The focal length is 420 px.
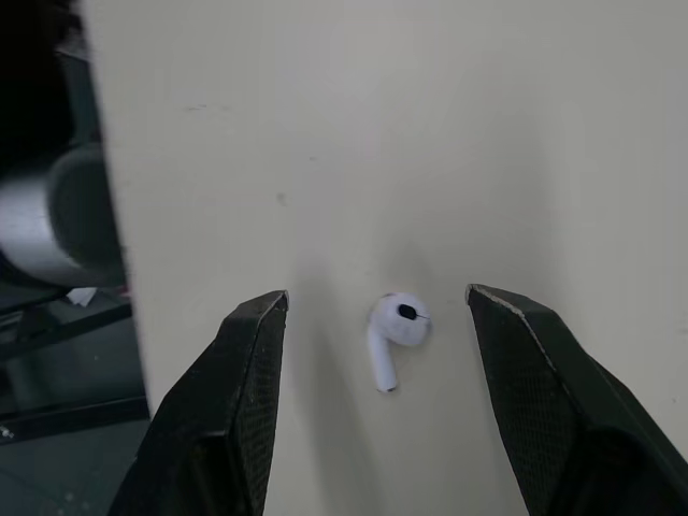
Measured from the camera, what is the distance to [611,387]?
0.063 metres

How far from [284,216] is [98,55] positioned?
0.242 feet

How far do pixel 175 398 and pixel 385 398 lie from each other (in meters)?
0.069

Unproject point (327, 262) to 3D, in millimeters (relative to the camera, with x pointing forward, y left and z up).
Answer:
(119, 5, -1)

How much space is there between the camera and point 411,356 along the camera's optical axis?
0.387 feet

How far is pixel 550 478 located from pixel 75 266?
0.253 m

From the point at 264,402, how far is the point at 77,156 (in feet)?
0.759

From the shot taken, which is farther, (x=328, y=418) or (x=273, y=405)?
(x=328, y=418)

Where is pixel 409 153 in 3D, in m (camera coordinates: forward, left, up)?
(0.117, -0.017, 0.030)

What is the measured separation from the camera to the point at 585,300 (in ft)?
0.380

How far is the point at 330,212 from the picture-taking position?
4.66 inches

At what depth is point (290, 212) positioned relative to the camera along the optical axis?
0.391 ft

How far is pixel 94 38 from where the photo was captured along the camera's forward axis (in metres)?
0.122

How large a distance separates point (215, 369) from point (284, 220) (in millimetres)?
59

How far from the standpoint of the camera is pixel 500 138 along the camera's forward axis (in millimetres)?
116

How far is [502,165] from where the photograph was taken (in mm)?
116

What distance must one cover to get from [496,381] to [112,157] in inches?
4.77

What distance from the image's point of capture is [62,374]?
0.853 metres

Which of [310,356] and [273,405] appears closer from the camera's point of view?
[273,405]

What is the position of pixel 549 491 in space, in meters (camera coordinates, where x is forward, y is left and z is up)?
(0.065, -0.032, -0.037)
